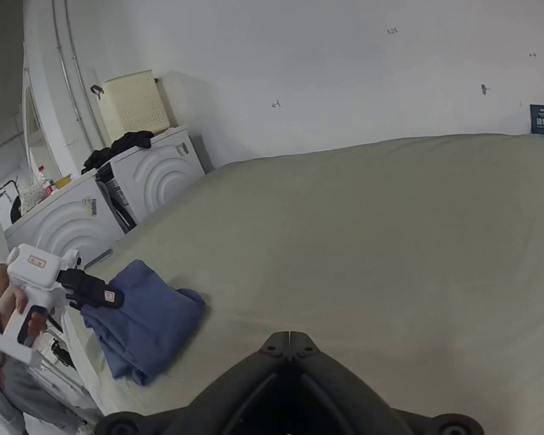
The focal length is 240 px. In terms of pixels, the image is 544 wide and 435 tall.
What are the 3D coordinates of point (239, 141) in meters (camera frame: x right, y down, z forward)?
(-0.201, -0.458, 1.414)

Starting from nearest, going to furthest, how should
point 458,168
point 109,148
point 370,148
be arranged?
point 458,168 < point 370,148 < point 109,148

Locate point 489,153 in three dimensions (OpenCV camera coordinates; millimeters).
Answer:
(635, -203, 502)

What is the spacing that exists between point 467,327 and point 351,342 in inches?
5.29

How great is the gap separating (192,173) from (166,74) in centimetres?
76.3

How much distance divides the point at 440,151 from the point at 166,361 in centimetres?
86.1

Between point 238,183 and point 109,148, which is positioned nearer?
point 238,183

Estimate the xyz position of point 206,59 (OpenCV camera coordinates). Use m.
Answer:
(-0.399, -0.933, 1.204)

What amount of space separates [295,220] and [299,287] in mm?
212

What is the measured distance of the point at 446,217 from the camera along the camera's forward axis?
0.351m

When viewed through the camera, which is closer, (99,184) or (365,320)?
(365,320)

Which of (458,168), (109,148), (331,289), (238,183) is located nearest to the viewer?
(331,289)

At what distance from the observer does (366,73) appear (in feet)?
2.836

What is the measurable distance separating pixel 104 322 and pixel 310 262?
348mm

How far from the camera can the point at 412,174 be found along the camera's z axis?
1.765 ft

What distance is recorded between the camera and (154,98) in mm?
1401

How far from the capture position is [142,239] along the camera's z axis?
0.806m

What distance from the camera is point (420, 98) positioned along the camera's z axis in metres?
0.797

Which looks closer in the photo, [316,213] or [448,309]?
[448,309]

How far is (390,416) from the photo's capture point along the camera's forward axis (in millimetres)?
44

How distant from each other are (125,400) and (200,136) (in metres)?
1.570

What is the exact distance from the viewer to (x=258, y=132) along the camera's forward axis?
1312mm

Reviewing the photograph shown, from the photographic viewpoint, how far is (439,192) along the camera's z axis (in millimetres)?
423
